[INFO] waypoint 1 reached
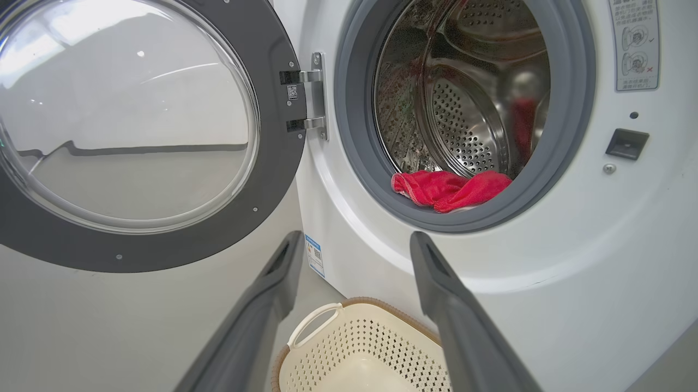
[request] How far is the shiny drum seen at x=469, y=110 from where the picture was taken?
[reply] Looks like 65.6 centimetres.
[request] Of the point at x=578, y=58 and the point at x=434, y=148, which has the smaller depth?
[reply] Looks like the point at x=578, y=58.
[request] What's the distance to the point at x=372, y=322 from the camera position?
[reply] Close to 52.3 centimetres.
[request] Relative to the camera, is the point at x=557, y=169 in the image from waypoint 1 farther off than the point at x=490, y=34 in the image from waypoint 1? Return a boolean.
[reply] False
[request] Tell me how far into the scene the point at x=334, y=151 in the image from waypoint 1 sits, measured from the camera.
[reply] 50.4 centimetres or so.
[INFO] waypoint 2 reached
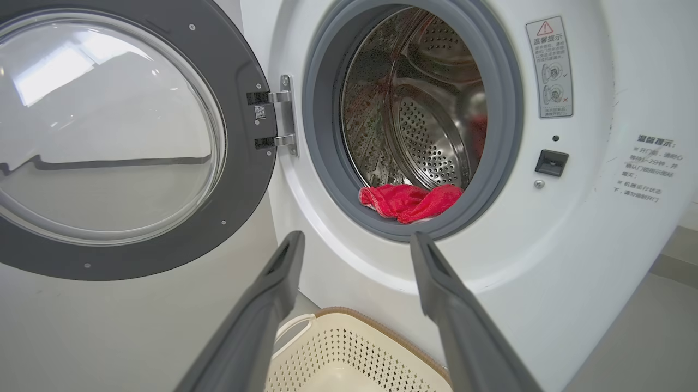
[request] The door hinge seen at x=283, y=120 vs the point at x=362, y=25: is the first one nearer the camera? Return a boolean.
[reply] False
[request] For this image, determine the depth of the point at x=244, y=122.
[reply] Somewhere near 44.7 centimetres.
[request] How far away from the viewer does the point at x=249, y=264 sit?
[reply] Roughly 87.5 centimetres.
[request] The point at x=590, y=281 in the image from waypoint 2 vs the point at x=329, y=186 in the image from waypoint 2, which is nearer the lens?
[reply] That would be the point at x=590, y=281 in the image from waypoint 2.
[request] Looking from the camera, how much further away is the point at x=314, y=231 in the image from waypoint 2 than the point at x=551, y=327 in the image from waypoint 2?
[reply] Roughly 26.5 centimetres.
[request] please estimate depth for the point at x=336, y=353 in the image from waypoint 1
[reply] Roughly 52.3 centimetres.
